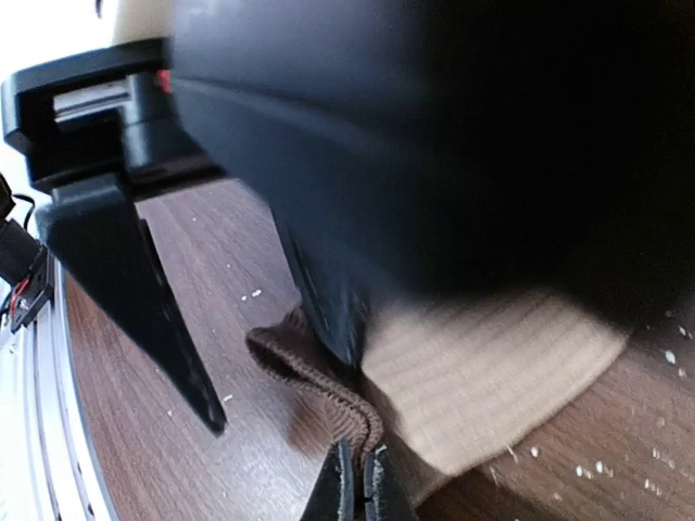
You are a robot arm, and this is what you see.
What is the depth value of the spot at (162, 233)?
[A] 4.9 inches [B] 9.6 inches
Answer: [B] 9.6 inches
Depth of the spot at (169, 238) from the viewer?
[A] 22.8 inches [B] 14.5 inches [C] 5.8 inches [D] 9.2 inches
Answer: [D] 9.2 inches
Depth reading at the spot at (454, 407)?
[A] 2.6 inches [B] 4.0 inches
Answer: [B] 4.0 inches
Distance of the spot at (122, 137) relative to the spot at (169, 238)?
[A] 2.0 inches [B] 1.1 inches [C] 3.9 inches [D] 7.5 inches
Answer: [D] 7.5 inches
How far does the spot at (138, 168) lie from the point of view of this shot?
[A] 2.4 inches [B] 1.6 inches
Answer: [A] 2.4 inches
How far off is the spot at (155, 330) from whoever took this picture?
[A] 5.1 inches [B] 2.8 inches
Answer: [B] 2.8 inches
